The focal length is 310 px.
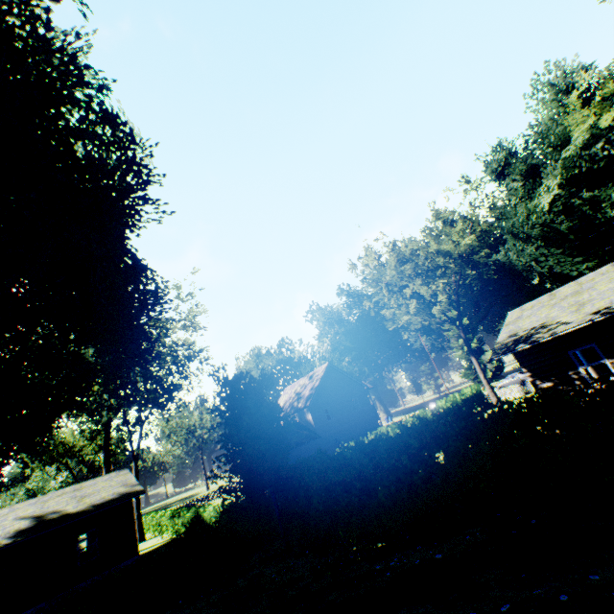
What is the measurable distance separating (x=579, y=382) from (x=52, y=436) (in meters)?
31.6

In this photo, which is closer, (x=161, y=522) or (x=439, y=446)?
(x=439, y=446)

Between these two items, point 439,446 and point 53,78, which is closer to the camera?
point 439,446

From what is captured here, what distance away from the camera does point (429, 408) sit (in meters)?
28.4

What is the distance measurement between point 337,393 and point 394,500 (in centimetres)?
2962

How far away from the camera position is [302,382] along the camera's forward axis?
43.1m

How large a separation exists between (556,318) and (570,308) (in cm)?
79

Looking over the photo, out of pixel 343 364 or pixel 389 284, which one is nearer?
pixel 389 284

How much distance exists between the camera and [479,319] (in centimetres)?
7050

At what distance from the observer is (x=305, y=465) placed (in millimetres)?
14867

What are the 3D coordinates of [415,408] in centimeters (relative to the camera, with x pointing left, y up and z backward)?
(-2815, -2617, -7938)

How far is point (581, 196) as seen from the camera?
143 ft

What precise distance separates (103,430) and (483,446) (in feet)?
122

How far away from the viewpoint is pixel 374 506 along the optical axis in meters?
10.3

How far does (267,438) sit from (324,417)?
23.4 metres

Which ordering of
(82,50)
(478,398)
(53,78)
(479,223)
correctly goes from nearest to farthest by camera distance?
(53,78) < (82,50) < (479,223) < (478,398)

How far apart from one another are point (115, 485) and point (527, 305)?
99.5 ft

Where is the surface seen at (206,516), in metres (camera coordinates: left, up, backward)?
(7.26, -15.18, -22.23)

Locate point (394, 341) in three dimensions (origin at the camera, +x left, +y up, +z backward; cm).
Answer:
(-2173, -843, -7600)

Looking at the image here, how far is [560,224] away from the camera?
4519 centimetres

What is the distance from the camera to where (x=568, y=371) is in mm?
13961

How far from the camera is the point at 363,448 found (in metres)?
11.8

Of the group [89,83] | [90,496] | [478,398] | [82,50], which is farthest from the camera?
[478,398]
